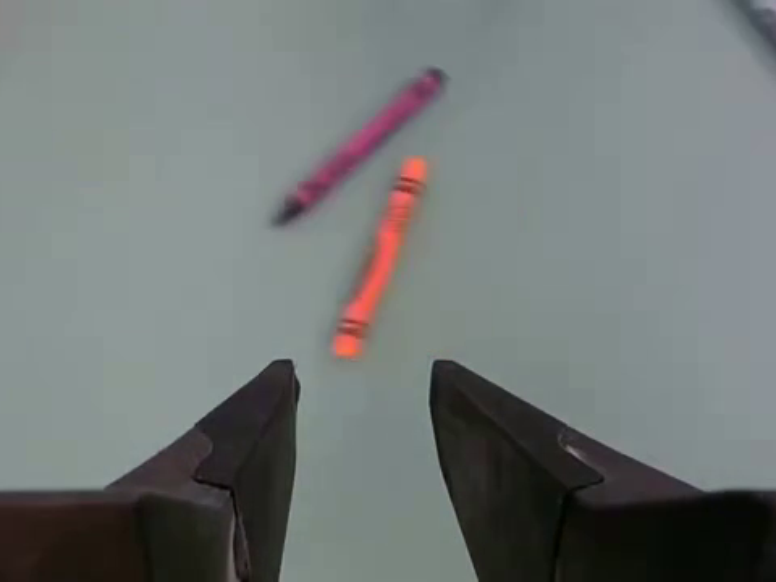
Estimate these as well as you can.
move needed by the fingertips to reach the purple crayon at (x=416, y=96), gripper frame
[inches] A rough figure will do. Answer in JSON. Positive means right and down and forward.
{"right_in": 1, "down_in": -2, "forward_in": 6}

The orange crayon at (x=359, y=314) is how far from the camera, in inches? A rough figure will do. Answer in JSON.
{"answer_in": 8}

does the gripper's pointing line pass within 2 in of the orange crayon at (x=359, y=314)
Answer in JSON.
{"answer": true}

